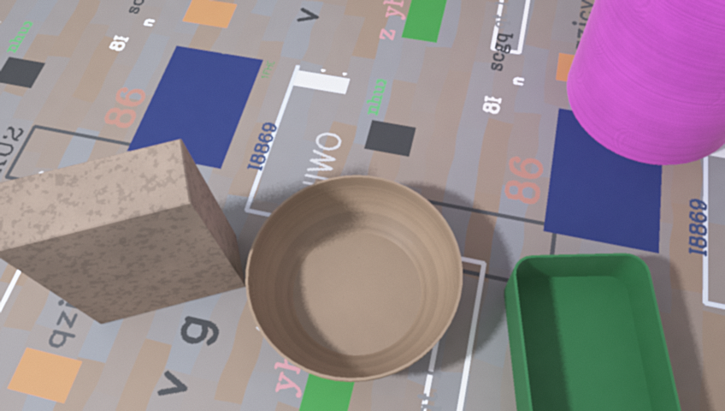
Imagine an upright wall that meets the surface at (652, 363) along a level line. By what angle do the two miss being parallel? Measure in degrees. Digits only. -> 0
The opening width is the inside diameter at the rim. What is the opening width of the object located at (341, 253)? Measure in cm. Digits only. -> 12.4
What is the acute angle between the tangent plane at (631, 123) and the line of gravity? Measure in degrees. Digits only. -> 1
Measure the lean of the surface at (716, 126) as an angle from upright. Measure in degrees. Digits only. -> 1
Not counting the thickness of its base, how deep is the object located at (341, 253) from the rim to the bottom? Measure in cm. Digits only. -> 3.8
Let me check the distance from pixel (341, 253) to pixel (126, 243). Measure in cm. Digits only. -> 14.0
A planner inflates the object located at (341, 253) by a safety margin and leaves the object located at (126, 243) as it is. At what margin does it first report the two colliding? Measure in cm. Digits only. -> 1.1
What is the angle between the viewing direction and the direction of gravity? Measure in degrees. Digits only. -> 27
